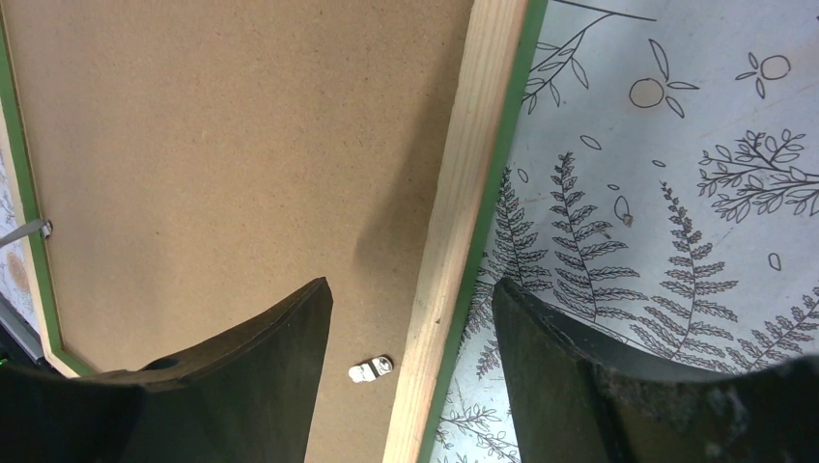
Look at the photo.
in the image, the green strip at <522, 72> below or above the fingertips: above
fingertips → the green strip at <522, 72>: 79 millimeters
